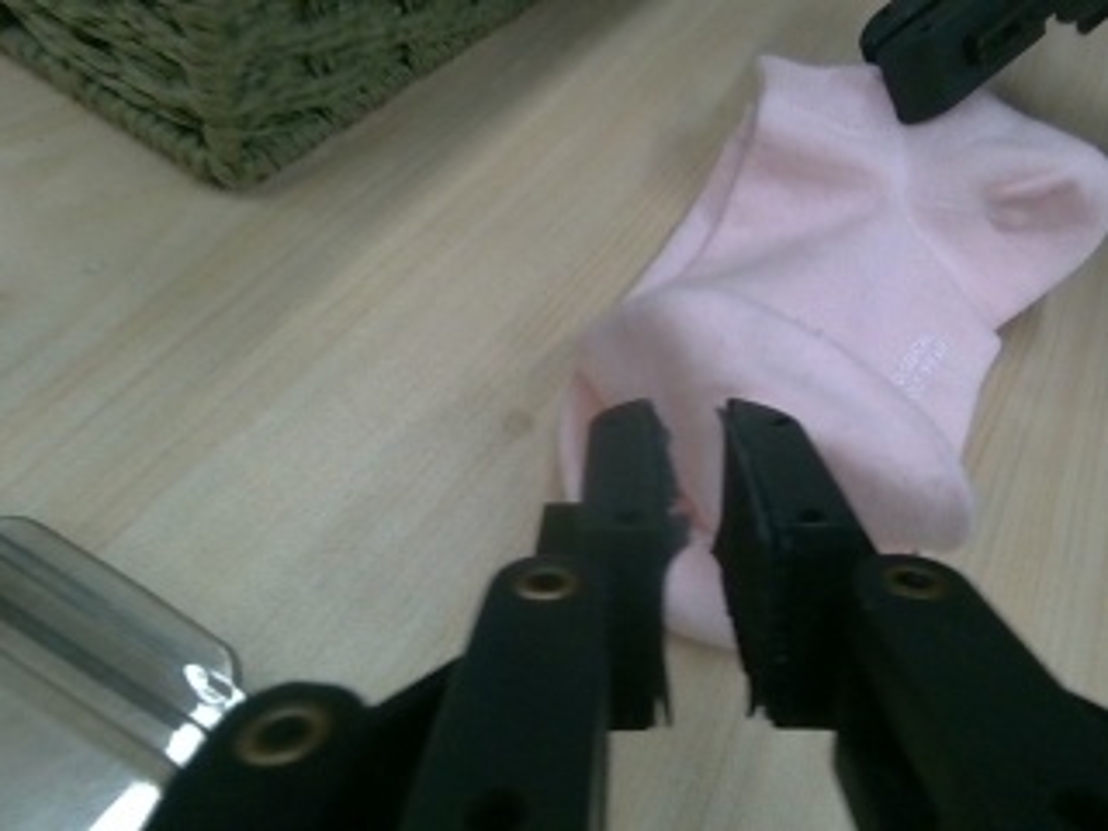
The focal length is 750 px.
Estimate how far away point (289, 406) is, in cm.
13.7
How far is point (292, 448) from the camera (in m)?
0.134
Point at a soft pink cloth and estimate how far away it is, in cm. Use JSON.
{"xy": [874, 237], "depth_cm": 18.4}
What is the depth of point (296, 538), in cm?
12.6
